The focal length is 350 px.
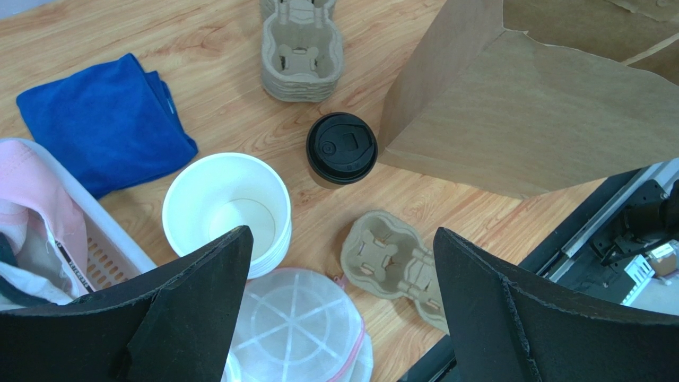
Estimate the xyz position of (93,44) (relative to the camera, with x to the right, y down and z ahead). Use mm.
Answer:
(-352, -211, 479)

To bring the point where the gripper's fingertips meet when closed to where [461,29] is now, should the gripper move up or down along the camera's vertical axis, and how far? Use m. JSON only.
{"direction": "up", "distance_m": 0.163}

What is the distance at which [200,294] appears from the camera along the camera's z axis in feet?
0.32

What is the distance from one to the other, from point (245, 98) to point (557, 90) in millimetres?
396

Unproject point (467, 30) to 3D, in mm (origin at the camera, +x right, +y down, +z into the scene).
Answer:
(104, -138, 289)

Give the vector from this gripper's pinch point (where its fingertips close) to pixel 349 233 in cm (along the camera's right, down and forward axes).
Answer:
(0.7, 3.1, 29.7)

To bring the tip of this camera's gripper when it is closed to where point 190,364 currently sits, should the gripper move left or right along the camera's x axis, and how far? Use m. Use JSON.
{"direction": "left", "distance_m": 0.040}

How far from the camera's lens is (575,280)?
546mm

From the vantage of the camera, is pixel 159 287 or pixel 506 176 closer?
pixel 159 287

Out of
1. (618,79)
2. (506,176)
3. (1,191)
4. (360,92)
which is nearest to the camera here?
(618,79)

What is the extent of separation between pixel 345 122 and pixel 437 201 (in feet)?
0.69

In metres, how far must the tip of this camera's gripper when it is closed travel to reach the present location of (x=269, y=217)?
0.20

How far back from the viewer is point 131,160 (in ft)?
1.40

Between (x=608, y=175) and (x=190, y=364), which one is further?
(x=608, y=175)

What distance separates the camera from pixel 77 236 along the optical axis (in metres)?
0.35

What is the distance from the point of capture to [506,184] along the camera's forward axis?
19.88 inches

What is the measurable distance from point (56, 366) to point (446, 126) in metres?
0.38

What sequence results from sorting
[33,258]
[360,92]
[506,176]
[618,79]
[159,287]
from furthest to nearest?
[360,92] → [506,176] → [33,258] → [618,79] → [159,287]

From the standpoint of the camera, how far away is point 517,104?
312 mm

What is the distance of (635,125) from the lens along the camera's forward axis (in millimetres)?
304

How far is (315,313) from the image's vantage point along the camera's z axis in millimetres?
408

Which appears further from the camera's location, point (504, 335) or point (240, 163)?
point (240, 163)

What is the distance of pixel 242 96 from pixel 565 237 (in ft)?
1.85

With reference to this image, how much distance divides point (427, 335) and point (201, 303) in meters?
0.45

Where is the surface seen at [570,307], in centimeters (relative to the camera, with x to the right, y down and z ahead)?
(4.5, 2.3, 6.8)

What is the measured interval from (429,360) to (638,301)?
14.86 inches

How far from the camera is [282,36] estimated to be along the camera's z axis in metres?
0.47
